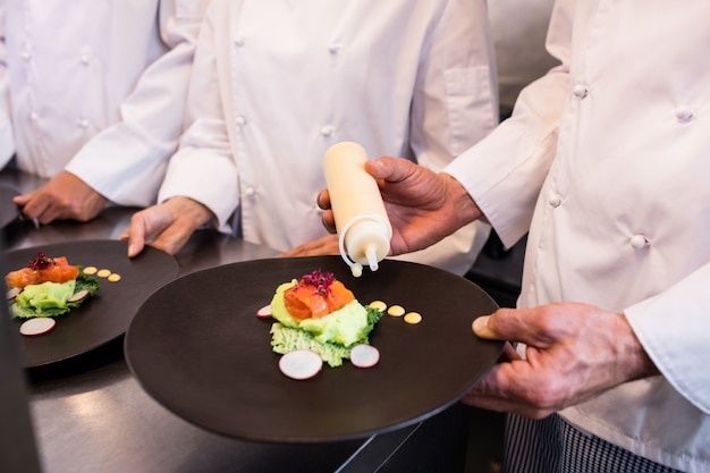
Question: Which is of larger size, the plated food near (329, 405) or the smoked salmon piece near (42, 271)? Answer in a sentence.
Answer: The plated food is larger.

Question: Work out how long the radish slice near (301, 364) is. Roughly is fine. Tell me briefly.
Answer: Roughly 35 mm at its longest.

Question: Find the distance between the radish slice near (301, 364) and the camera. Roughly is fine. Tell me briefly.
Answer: 753 mm from the camera.

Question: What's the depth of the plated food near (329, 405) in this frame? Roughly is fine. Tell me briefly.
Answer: 695 mm or so.

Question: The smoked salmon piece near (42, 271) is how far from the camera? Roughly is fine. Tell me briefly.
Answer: Maybe 898 mm.

